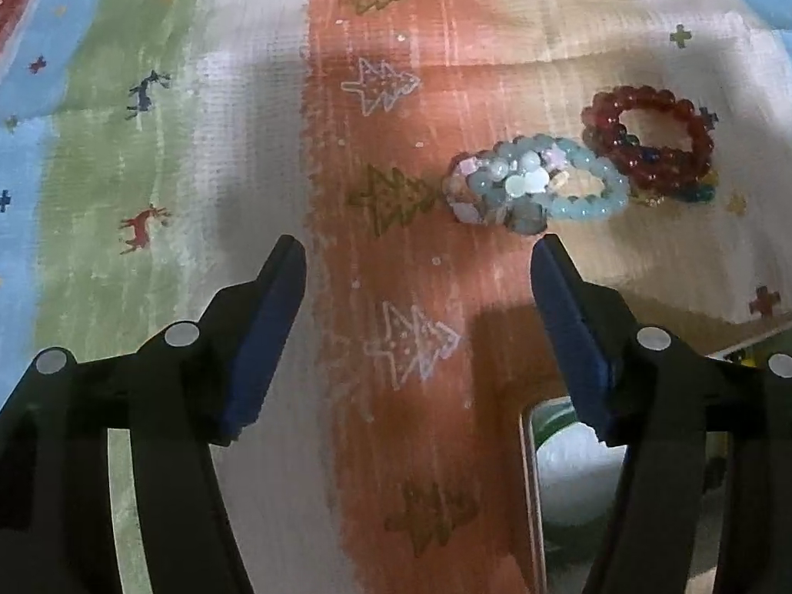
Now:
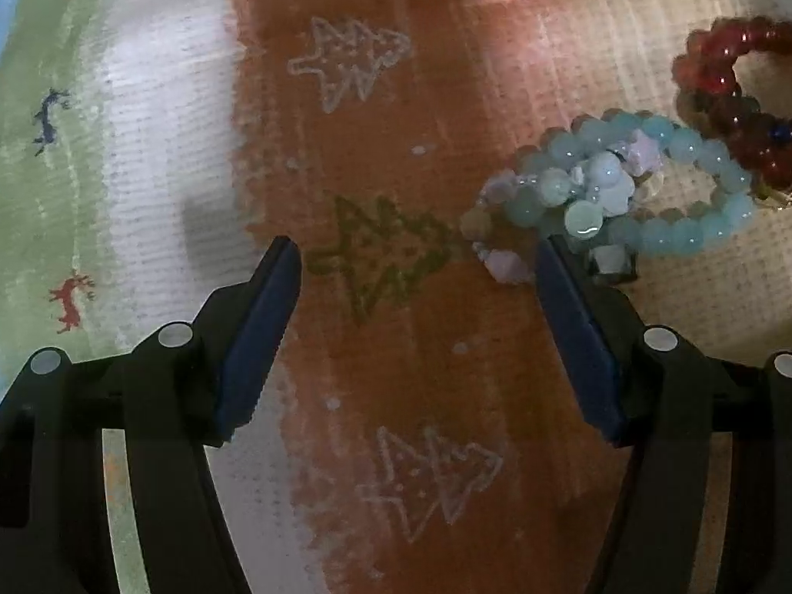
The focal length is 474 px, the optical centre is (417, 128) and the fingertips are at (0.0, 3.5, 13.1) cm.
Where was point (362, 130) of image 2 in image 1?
[385, 128]
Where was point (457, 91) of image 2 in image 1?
[445, 114]
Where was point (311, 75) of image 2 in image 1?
[355, 93]
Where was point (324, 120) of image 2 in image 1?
[363, 119]
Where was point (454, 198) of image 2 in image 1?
[438, 171]
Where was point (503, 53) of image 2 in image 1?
[475, 94]
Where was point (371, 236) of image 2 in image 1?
[387, 188]
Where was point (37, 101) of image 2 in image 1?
[134, 79]
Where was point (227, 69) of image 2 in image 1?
[299, 81]
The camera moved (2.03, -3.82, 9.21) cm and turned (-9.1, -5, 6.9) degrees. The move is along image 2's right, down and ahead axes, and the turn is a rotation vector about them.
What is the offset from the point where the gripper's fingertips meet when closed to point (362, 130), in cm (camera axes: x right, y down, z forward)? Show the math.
Same point in image 1: (385, 128)
Lens distortion: small
Without the rotation = (385, 128) rotated by (9.1, 5, -6.9) degrees = (422, 54)
Shift in y = 54 - 130 = -76 px
Pixels from centre = 54 - 128 = -74 px
Depth = (focal length · move down - pixels from centre · move ahead) / shift = (474 · (-3.82) - (-74) · 9.21) / (-76) = (-1810.68 - (-681.54)) / (-76) = -1129.14 / (-76) = 14.9 cm
Right of the camera = (x - centre x) · depth / focal length = (362 - 417) · 14.9 / 474 = -1.7 cm
Down from the camera = (y - centre y) · depth / focal length = (130 - 128) · 14.9 / 474 = 0.1 cm
Offset = (right, down, depth) - fingertips = (-1.7, 0.1, 14.9) - (0.0, 3.5, 13.1) = (-1.7, -3.4, 1.8) cm
Between the fingers? no
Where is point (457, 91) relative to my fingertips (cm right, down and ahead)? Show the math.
Same point in image 1: (445, 114)
Lens distortion: small
Without the rotation = (445, 114) rotated by (9.1, 5, -6.9) degrees = (481, 31)
Shift in y = 31 - 91 = -60 px
Pixels from centre = 31 - 128 = -97 px
Depth = (focal length · move down - pixels from centre · move ahead) / shift = (474 · (-3.82) - (-97) · 9.21) / (-60) = (-1810.68 - (-893.37)) / (-60) = -917.31 / (-60) = 15.3 cm
Right of the camera = (x - centre x) · depth / focal length = (457 - 417) · 15.3 / 474 = 1.3 cm
Down from the camera = (y - centre y) · depth / focal length = (91 - 128) · 15.3 / 474 = -1.2 cm
Offset = (right, down, depth) - fingertips = (1.3, -1.2, 15.3) - (0.0, 3.5, 13.1) = (1.3, -4.7, 2.2) cm
Between the fingers? no
